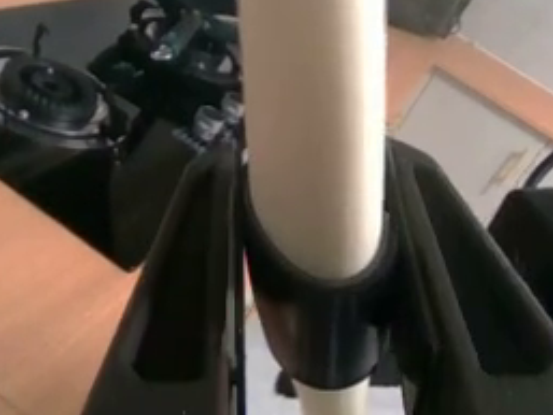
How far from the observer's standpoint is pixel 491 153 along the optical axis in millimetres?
1606

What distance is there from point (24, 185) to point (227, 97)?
10.89 inches

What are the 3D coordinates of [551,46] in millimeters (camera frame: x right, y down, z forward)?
(678, -399, 1739)

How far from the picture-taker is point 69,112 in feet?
2.277

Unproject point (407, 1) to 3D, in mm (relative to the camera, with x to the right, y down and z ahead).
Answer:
(295, -466, 1585)

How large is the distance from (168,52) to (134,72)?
5.7 centimetres

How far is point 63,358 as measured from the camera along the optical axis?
1.677ft

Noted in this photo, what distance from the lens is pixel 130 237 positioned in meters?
0.632

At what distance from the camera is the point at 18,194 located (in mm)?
601

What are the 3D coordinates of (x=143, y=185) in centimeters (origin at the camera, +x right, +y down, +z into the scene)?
(-13.3, -2.2, 69.6)

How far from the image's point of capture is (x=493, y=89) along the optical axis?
5.232ft

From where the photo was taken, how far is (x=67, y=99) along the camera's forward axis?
70.0 centimetres

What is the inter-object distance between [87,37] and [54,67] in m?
0.155

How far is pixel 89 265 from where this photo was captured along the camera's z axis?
0.586 meters

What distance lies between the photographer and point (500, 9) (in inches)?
68.26

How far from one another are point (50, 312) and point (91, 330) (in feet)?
0.111

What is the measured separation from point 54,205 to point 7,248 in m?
0.071
